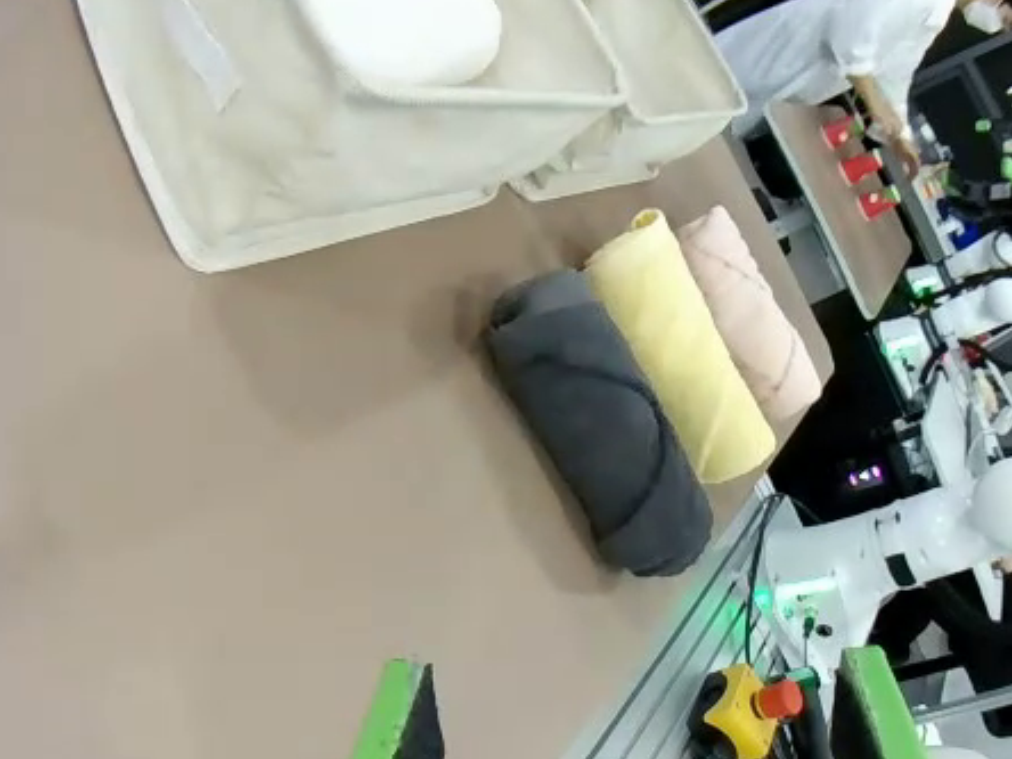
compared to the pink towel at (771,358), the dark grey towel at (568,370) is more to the left in this shot.
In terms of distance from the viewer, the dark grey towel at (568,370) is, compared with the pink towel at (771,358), closer.
